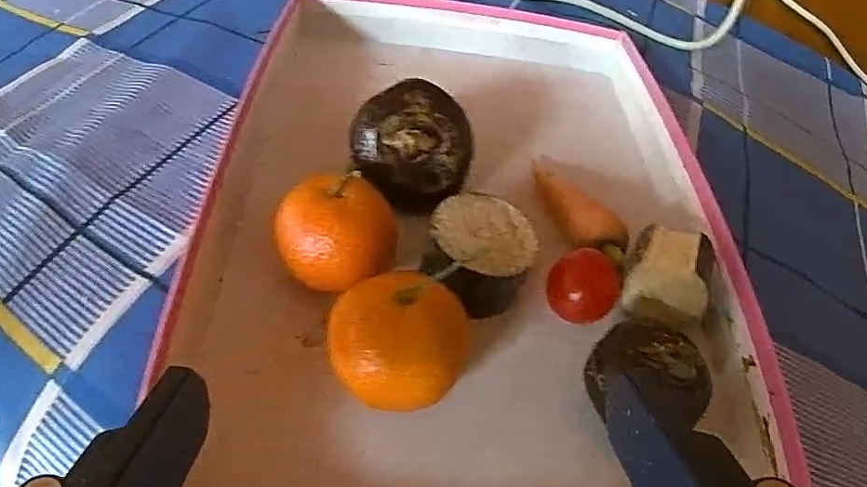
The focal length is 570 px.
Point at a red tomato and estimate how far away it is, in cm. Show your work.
Position in the image: (581, 283)
Endpoints: (583, 247), (583, 324)
Span in pixels = 324 - 247 = 77 px
Actual span ≈ 2.6 cm
Distance = focal length * actual span / span in pixels = 570 * 2.6 / 77 = 19.2 cm
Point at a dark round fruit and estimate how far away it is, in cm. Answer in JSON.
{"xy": [410, 140], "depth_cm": 19.8}
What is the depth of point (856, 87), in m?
0.38
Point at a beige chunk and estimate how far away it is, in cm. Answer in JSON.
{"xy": [667, 275], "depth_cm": 18.0}
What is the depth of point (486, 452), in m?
0.16
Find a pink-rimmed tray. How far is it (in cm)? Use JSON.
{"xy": [263, 88], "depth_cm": 23.7}
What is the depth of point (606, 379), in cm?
15.6
